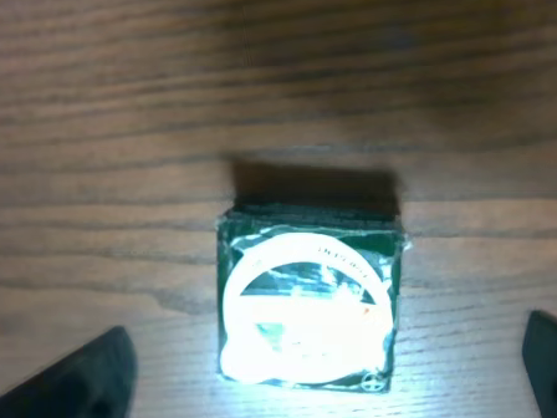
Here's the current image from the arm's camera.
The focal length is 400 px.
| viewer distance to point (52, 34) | 156 mm. |
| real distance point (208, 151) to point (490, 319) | 128 mm. |
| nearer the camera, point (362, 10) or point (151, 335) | Point (362, 10). |
